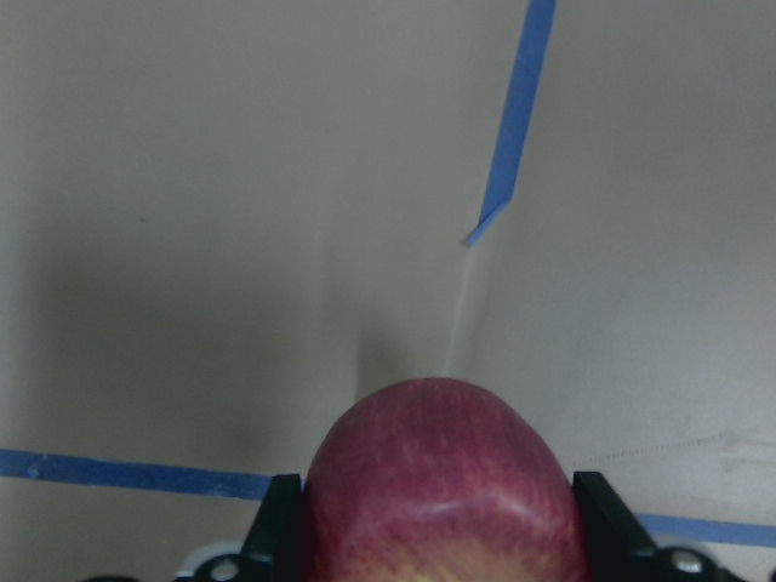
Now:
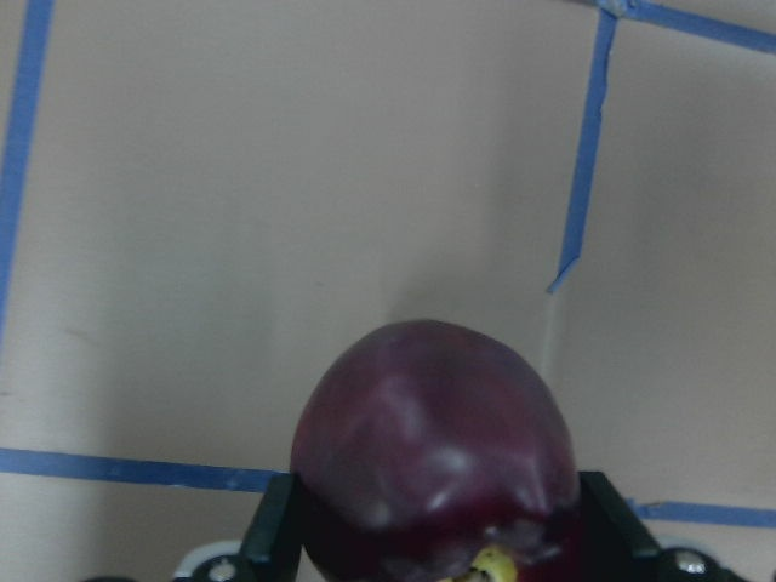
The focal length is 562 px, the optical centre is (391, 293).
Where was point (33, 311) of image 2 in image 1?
out of view
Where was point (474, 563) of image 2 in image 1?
moved
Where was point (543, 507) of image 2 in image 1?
moved
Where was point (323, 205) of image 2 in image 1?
[145, 108]
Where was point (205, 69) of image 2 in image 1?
out of view
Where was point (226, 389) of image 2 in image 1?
[16, 356]
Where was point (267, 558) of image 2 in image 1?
on the gripper
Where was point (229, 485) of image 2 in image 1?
[29, 475]
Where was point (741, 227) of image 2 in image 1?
[740, 168]
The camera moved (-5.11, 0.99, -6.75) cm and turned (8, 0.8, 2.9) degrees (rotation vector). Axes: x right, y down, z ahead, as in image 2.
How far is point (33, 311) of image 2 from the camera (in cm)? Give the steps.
In image 1: out of view, so can't triangulate
Depth by eye ≈ 23.1 cm
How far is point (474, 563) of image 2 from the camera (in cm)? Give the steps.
In image 1: it moved, so can't triangulate
Depth by eye ≈ 11.5 cm
